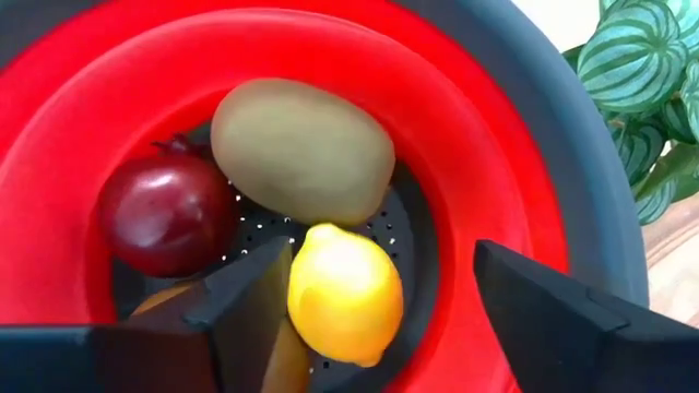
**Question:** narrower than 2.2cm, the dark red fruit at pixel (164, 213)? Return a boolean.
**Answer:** false

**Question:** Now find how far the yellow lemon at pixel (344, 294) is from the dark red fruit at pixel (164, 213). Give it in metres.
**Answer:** about 0.065m

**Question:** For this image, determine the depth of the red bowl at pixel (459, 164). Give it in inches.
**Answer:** about 5.1in

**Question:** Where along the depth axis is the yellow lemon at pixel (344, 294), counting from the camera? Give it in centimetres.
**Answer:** about 11.5cm

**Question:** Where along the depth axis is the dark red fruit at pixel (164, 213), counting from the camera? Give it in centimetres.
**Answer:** about 11.7cm

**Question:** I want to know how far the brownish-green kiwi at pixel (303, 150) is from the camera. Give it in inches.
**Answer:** about 4.6in

